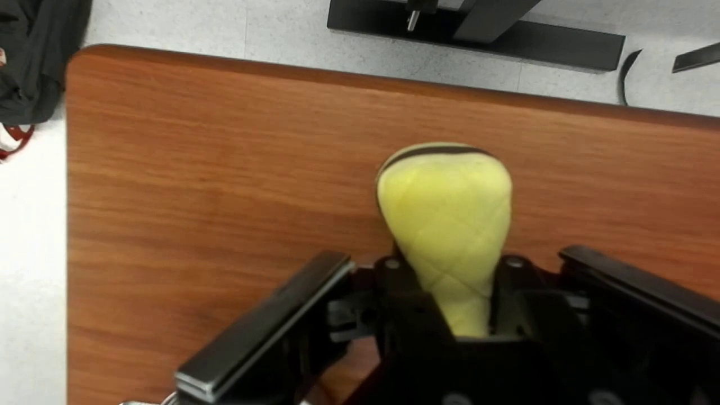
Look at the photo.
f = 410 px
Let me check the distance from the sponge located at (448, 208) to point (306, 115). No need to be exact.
95 mm.
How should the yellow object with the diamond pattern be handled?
Gently, without squeezing too hard.
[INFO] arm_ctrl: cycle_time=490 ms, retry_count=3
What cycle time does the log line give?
The log line gives a cycle time of 490 ms.
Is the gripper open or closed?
The gripper is closed on a yellow object.
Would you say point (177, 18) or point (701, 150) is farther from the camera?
Point (177, 18).
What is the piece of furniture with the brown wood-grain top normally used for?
It is a table, normally used for working at or putting things on.
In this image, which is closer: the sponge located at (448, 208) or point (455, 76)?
The sponge located at (448, 208).
